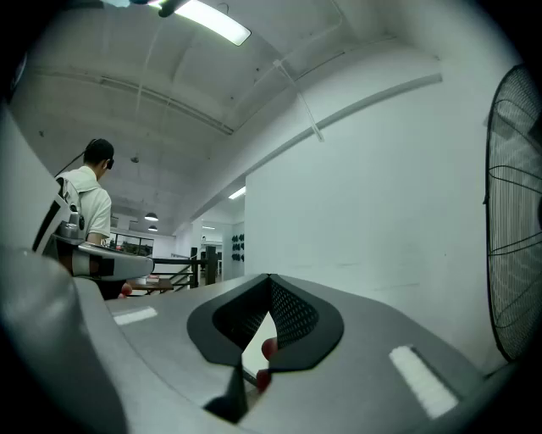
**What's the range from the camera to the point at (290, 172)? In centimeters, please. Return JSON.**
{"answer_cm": 106.4}

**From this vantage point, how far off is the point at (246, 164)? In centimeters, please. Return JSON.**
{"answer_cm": 151.7}

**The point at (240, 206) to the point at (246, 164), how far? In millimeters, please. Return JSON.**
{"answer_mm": 3007}

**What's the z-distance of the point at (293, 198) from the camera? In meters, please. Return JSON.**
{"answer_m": 0.990}

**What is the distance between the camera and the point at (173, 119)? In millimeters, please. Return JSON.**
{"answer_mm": 1736}

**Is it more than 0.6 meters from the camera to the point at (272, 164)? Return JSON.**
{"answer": true}

